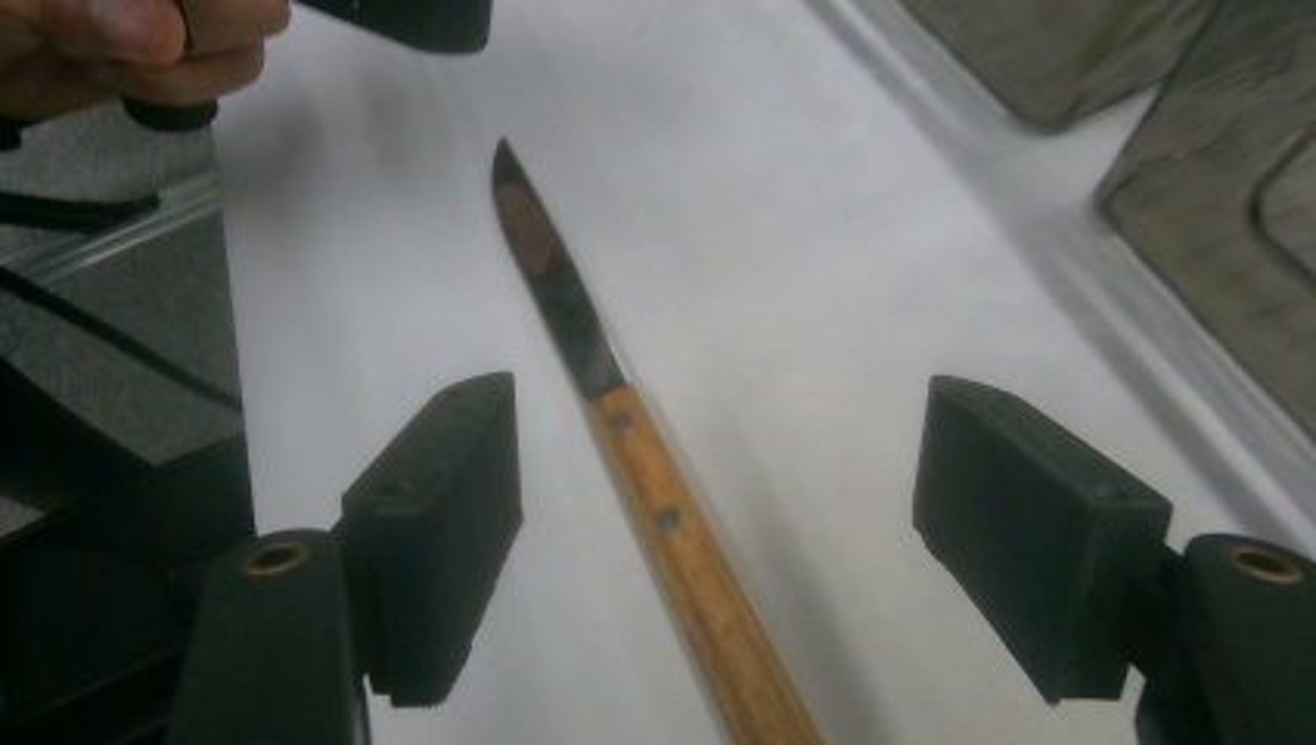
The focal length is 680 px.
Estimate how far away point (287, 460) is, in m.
0.186
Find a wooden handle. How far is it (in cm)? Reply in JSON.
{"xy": [765, 715], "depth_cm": 13.4}
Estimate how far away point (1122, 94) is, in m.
0.195
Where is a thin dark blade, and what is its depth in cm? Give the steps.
Pixel: (532, 237)
Opposite edges: (525, 281), (570, 259)
Size in the image = √((570 − 525)² + (281 − 259)²) = 50 px
True size ≈ 1.4 cm
Depth = focal length × true size ÷ size in the image = 680 × 1.4 ÷ 50 = 19.0 cm
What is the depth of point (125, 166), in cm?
123.1
